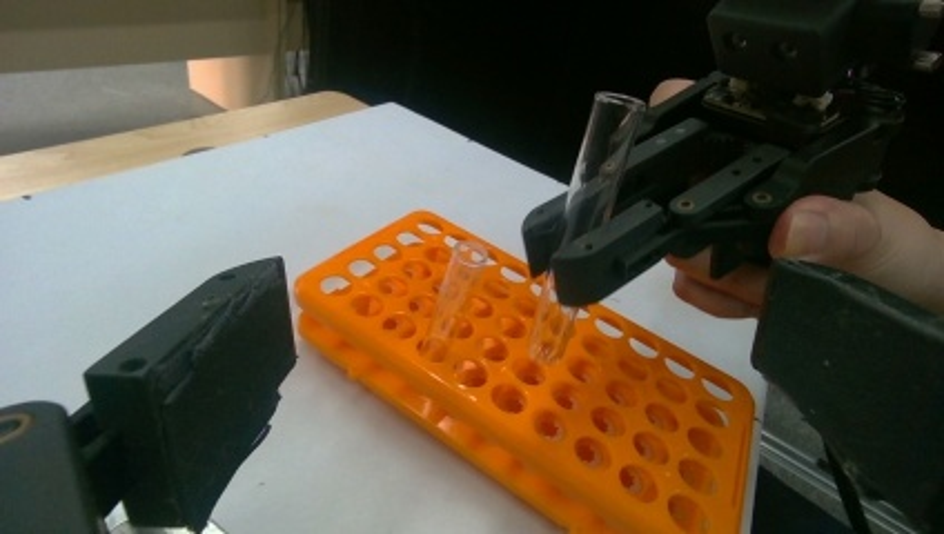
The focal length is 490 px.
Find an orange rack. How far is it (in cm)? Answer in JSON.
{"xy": [608, 432], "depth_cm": 24.0}
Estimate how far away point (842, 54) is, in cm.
15.1
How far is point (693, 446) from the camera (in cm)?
24.6
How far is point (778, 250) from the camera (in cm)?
14.8
